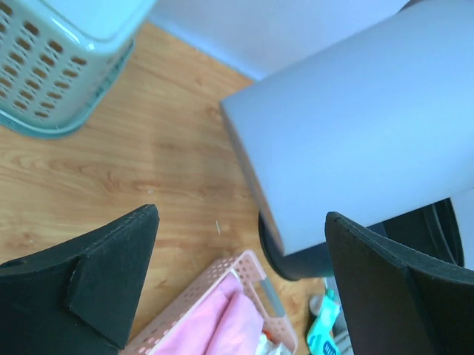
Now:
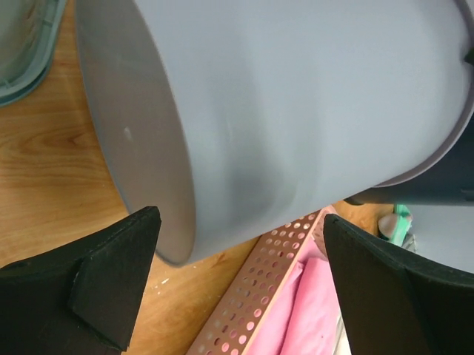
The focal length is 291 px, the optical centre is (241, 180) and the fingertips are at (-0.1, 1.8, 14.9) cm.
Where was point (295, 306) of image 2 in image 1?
[218, 329]
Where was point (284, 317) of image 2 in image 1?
[206, 336]
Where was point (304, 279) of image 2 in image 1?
[229, 307]
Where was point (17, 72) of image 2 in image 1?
[65, 123]
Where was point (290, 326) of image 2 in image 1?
[211, 344]
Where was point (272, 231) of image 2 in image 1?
[207, 270]
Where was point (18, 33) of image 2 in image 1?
[75, 103]
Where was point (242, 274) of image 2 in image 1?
[177, 299]
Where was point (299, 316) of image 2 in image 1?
[219, 336]
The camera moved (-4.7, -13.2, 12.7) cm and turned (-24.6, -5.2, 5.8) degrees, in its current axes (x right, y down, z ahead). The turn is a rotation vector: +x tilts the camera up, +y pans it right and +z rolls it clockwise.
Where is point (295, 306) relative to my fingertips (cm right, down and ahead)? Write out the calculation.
In image 1: (218, 329)
Lens distortion: small
With the camera's turn undone = (218, 329) rotated by (24.6, 5.2, -5.8) degrees = (253, 193)
Disparity in y = 193 - 306 = -113 px
Pixels from centre = 193 - 180 = 13 px
Depth = (focal length · move down - pixels from centre · move ahead) / disparity = (291 · (-13.2) - 13 · 12.7) / (-113) = (-3841.2 - 165.1) / (-113) = -4006.3 / (-113) = 35.5 cm
Right of the camera ≈ 6.7 cm
Down from the camera ≈ 15.6 cm
Offset = (right, down, depth) - fingertips = (6.7, 15.6, 35.5) - (-0.1, 1.8, 14.9) = (6.8, 13.8, 20.6) cm
Between the fingers? no
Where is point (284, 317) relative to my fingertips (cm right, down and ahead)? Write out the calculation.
In image 1: (206, 336)
Lens distortion: small
With the camera's turn undone = (206, 336) rotated by (24.6, 5.2, -5.8) degrees = (244, 199)
Disparity in y = 199 - 317 = -118 px
Pixels from centre = 199 - 180 = 19 px
Depth = (focal length · move down - pixels from centre · move ahead) / disparity = (291 · (-13.2) - 19 · 12.7) / (-118) = (-3841.2 - 241.3) / (-118) = -4082.5 / (-118) = 34.6 cm
Right of the camera ≈ 5.1 cm
Down from the camera ≈ 16.6 cm
Offset = (right, down, depth) - fingertips = (5.1, 16.6, 34.6) - (-0.1, 1.8, 14.9) = (5.2, 14.8, 19.7) cm
Between the fingers? no
